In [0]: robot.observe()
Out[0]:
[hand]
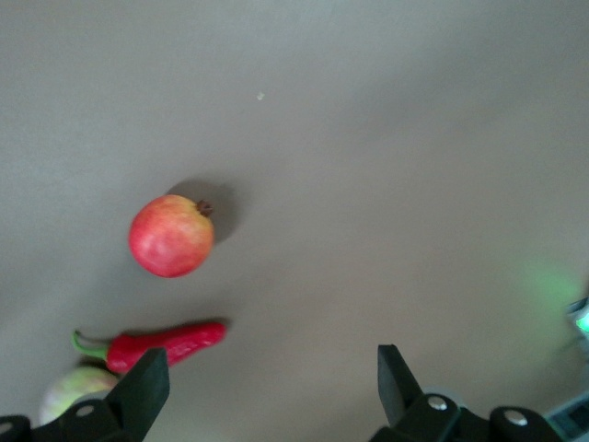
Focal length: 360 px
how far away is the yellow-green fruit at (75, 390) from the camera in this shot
369 mm.
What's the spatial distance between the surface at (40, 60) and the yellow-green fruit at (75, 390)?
324 mm.
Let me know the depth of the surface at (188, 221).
329 mm.
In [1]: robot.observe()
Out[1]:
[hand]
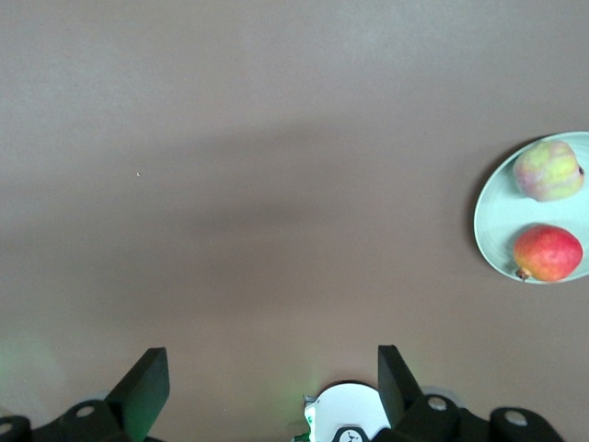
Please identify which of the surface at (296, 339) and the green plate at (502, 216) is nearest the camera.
The green plate at (502, 216).
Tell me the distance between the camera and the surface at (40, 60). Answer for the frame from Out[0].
310 mm.
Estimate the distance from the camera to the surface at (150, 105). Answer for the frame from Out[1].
521 mm.
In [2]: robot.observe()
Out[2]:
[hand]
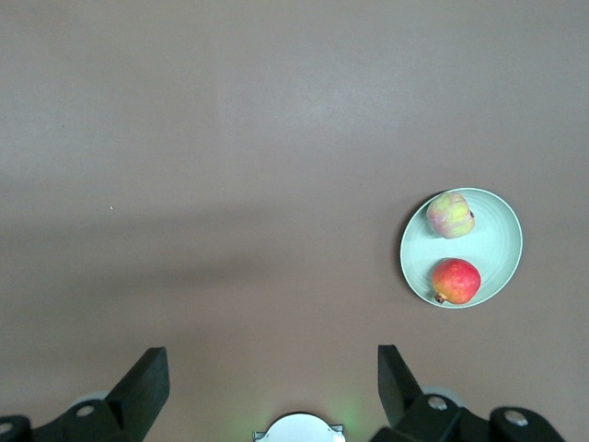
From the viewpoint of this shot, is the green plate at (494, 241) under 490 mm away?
No.
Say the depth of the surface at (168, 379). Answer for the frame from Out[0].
150 mm.
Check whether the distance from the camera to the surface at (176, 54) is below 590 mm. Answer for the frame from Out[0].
Yes.
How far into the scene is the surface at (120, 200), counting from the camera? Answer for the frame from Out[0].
364 mm.
